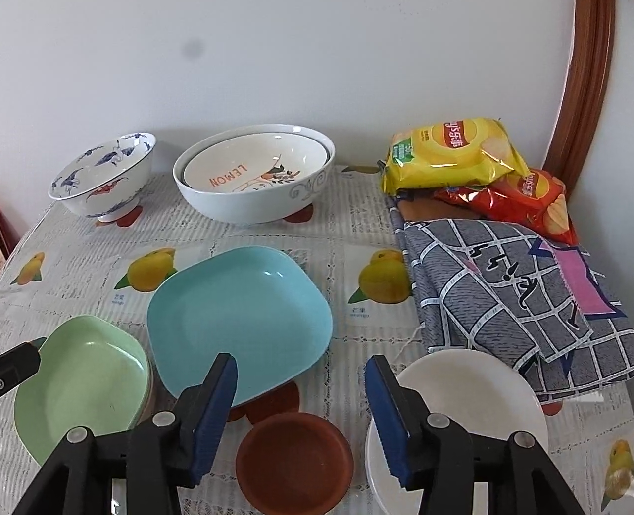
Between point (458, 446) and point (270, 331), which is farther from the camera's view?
point (270, 331)

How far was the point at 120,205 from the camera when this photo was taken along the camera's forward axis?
0.348 metres

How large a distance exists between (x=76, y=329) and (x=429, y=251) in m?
0.332

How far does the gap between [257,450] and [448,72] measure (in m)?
0.514

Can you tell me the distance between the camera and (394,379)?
0.096 metres

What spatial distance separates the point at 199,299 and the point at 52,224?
0.379 metres

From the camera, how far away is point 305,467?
16.0 centimetres

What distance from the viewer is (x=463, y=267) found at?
0.222m

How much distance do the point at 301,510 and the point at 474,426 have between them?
0.126 m

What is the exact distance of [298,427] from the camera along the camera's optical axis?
0.563ft

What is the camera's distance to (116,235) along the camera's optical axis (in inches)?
13.78

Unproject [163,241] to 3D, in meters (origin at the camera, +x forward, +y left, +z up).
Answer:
(0.335, 0.184, 0.023)

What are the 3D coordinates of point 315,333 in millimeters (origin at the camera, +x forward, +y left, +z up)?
(232, 1, -59)

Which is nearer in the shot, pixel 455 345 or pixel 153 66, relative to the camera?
pixel 455 345

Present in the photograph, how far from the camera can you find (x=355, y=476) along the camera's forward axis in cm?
16.9

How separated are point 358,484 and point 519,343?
143 mm

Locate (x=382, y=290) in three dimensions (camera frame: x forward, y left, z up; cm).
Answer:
(28.6, -6.2, -3.1)

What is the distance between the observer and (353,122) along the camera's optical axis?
0.437m

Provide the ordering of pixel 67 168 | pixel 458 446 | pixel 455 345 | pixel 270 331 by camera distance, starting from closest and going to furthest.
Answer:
1. pixel 458 446
2. pixel 455 345
3. pixel 270 331
4. pixel 67 168

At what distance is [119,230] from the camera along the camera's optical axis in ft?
1.173

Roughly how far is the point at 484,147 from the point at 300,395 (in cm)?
32.7

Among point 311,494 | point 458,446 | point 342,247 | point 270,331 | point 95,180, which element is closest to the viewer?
point 458,446
